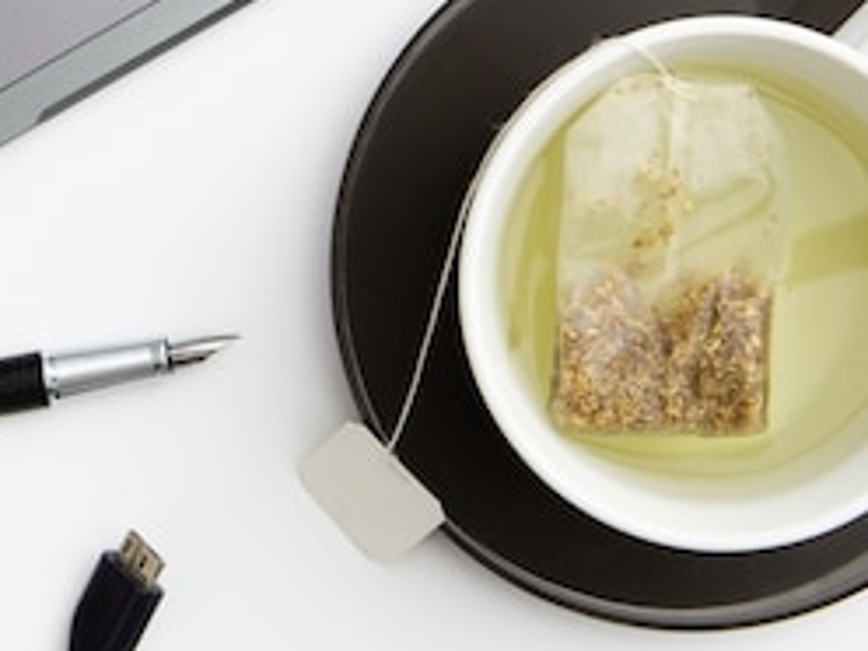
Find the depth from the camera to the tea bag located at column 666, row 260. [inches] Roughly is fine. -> Around 22 inches.
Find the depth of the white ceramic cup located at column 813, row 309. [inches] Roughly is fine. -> Around 22 inches.
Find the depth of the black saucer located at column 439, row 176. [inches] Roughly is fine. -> Around 23 inches.
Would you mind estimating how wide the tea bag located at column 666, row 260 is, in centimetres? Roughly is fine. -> 4 centimetres wide.
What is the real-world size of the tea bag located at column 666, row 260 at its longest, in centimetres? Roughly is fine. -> Estimated 7 centimetres.
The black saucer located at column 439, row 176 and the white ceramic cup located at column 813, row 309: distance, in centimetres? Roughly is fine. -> Approximately 8 centimetres.
